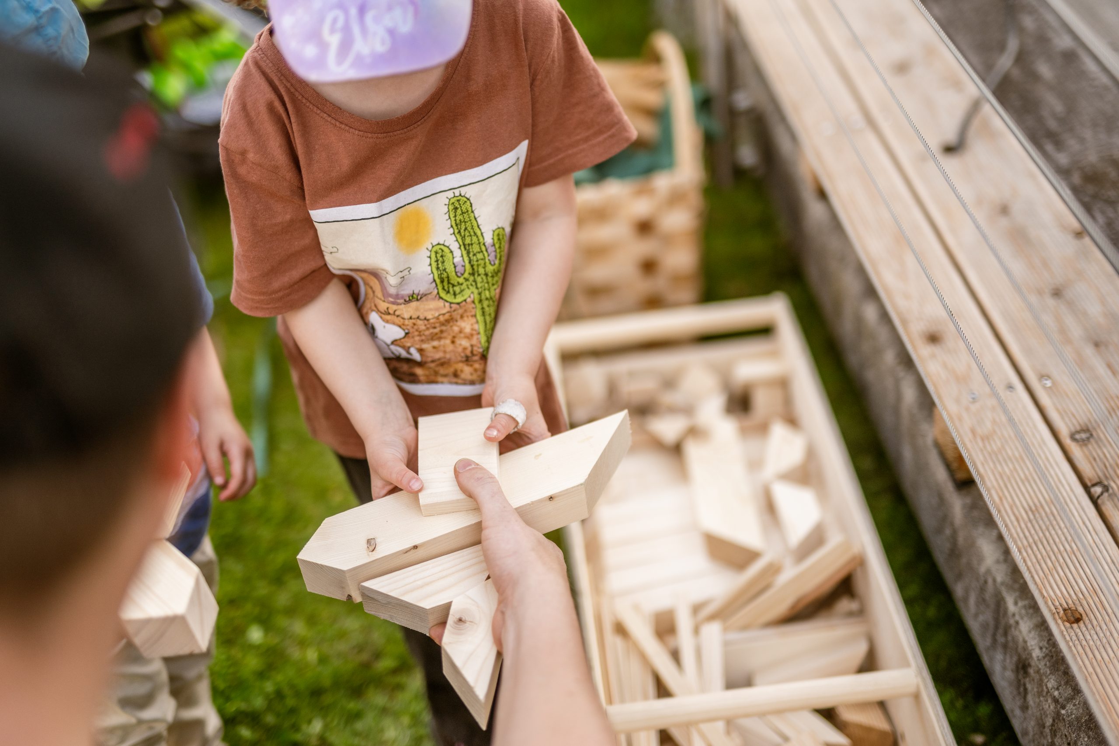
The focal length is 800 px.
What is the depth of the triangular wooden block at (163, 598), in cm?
94.5
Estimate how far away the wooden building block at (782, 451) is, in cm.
205.7
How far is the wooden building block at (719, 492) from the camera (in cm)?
198.5
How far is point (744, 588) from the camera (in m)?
1.731
